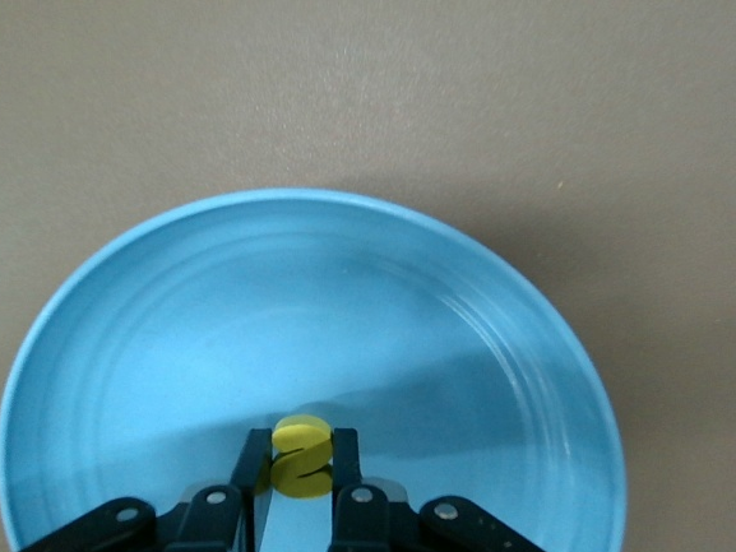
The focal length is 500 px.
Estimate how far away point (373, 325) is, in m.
0.163
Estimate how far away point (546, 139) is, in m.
0.157
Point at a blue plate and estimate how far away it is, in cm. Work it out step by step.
Position in the image: (244, 310)
Edge pixels: (14, 363), (601, 385)
Size in the image = √((601 - 14)² + (385 - 363)²) = 587 px
True size ≈ 17.6 cm
Distance = focal length · true size / size in the image = 500 · 17.6 / 587 = 15.0 cm
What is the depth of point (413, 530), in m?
0.111
